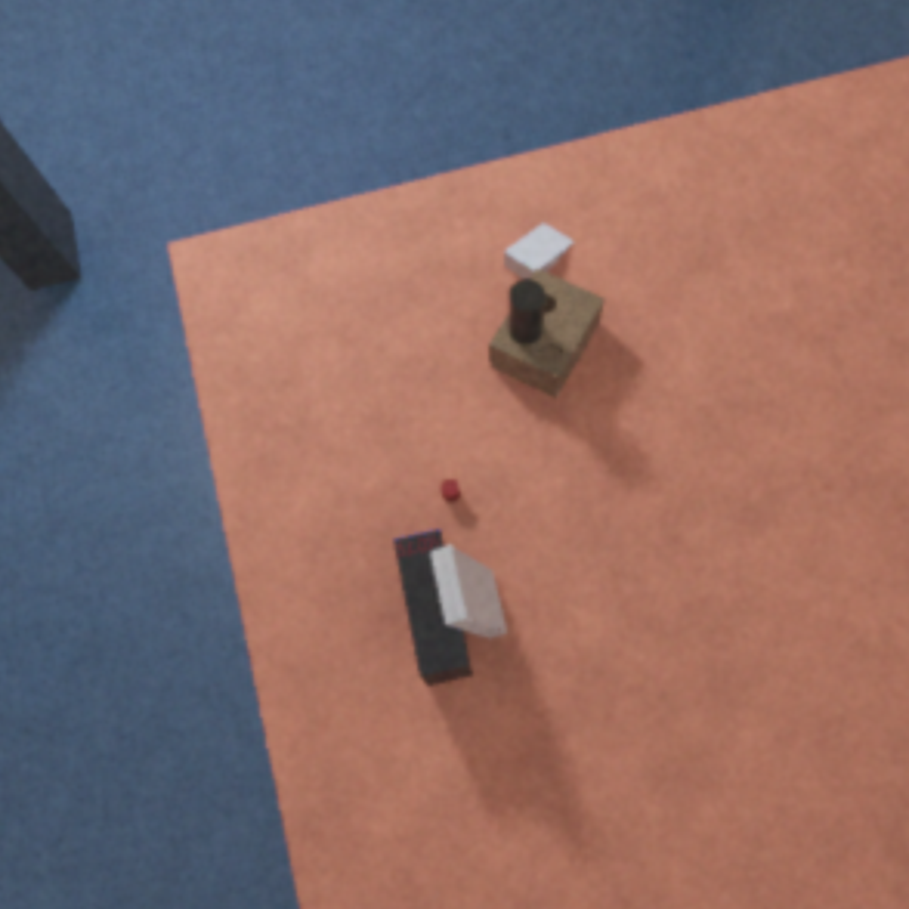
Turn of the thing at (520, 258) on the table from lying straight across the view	51 degrees
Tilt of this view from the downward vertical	24 degrees
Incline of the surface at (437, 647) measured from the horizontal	0 degrees
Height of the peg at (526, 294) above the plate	2.6 inches
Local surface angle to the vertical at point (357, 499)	90 degrees
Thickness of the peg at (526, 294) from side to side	1.5 inches
